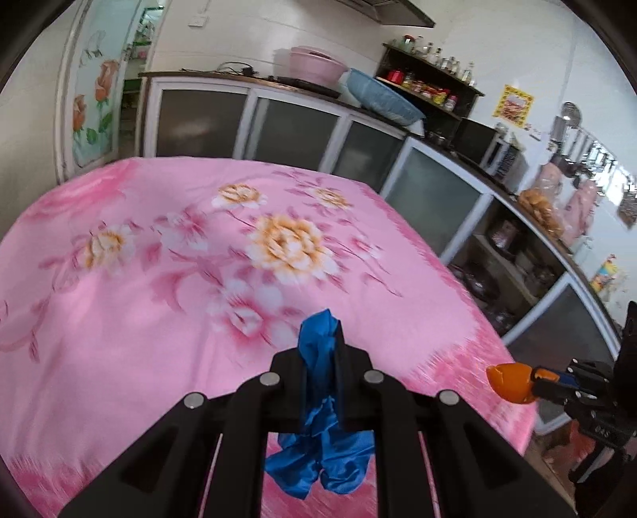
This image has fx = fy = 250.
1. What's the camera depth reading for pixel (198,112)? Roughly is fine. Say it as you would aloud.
seventy-five centimetres
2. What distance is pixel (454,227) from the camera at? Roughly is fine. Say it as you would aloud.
one hundred ten centimetres
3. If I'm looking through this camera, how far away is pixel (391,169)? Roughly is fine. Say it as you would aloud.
one hundred forty centimetres
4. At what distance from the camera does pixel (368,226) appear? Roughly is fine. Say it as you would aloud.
forty-eight centimetres
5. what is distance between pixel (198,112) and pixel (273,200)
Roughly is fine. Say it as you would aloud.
seventy-four centimetres
